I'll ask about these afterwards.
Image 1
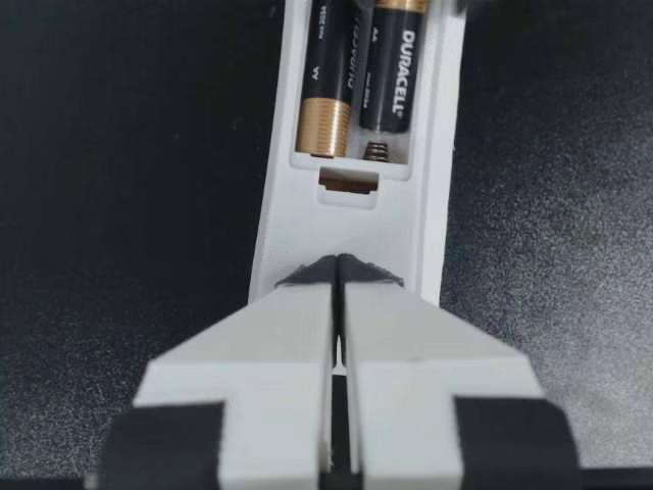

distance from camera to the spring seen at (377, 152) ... 172 mm
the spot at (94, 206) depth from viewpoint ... 189 mm
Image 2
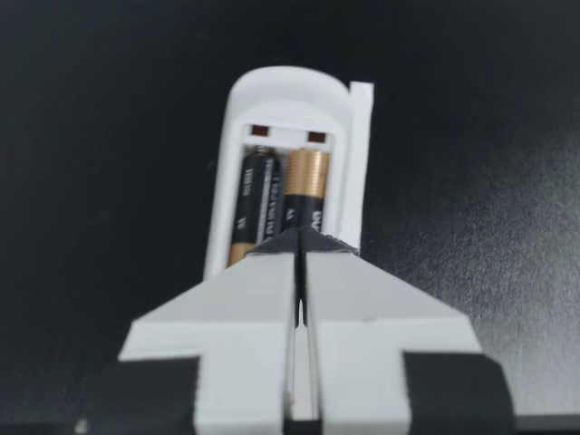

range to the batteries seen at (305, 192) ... 193 mm
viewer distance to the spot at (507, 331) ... 213 mm
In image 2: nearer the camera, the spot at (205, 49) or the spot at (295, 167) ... the spot at (295, 167)
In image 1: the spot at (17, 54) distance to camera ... 192 mm
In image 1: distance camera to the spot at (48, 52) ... 192 mm
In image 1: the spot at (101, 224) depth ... 189 mm
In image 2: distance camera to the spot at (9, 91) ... 224 mm
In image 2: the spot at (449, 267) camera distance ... 217 mm
